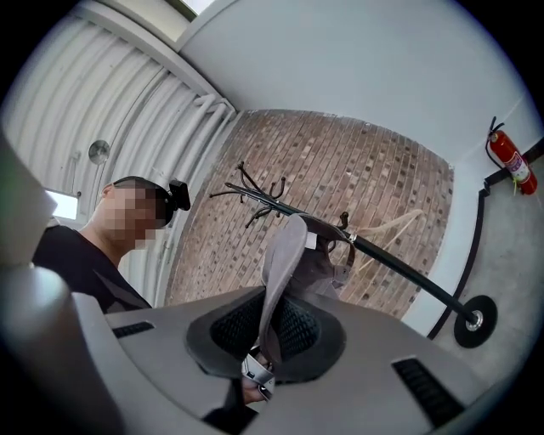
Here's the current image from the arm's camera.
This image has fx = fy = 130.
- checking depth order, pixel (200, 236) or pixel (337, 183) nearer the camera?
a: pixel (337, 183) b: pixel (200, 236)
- a: pixel (337, 183)
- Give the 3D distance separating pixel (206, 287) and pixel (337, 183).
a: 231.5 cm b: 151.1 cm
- b: 151.1 cm
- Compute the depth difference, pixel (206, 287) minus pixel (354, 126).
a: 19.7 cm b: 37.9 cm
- b: 37.9 cm
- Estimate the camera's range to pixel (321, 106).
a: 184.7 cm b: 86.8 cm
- b: 86.8 cm
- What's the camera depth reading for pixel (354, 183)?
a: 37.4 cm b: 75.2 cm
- b: 75.2 cm
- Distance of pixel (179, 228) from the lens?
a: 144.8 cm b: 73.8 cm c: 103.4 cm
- a: 144.8 cm
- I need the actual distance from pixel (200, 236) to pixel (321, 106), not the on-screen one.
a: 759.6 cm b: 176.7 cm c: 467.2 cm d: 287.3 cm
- b: 176.7 cm
